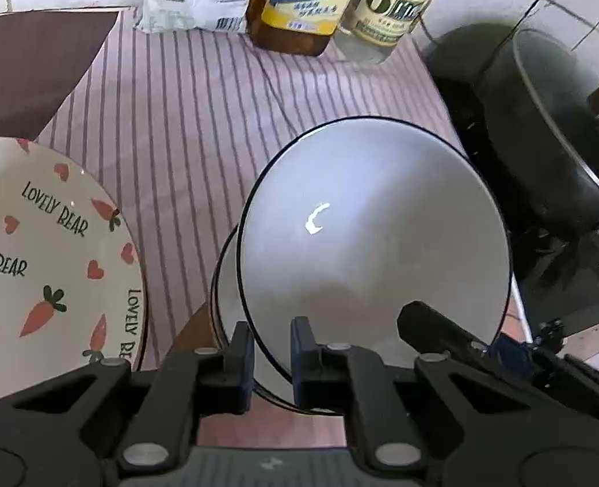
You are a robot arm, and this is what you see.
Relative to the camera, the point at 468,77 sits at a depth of 55.7 cm.
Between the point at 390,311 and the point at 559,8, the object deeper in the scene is the point at 559,8.
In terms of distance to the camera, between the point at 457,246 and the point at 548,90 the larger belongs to the point at 548,90.
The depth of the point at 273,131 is 34.1 cm.
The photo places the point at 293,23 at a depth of 34.8 cm.
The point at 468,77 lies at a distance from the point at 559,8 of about 18.0 cm.
